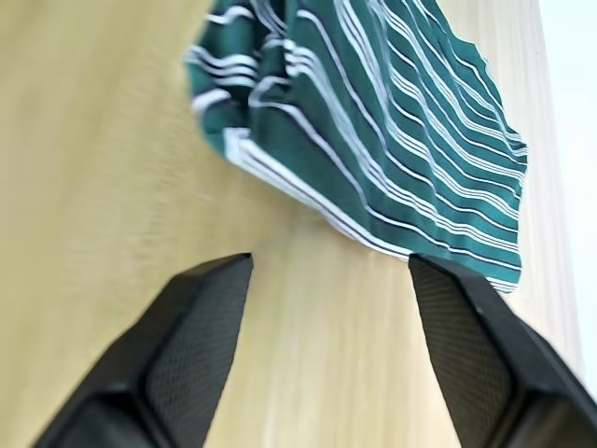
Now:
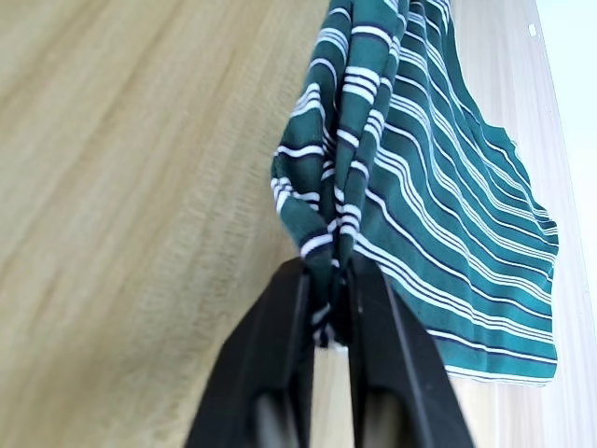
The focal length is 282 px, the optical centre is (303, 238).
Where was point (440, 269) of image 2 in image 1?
[403, 171]
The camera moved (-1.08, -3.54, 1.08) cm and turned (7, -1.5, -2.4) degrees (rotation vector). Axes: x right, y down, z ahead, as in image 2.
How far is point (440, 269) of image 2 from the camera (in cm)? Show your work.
In image 1: (403, 171)
Lens distortion: small
Without the rotation = (403, 171) rotated by (-7, 1.5, 2.4) degrees = (411, 210)
Parallax in y = 210 - 269 = -59 px
Pixels from centre = 210 - 238 = -28 px
Depth = (focal length * move down - pixels from centre * move ahead) / parallax = (282 * (-3.54) - (-28) * 1.08) / (-59) = (-998.28 - (-30.24)) / (-59) = -968.04 / (-59) = 16.4 cm
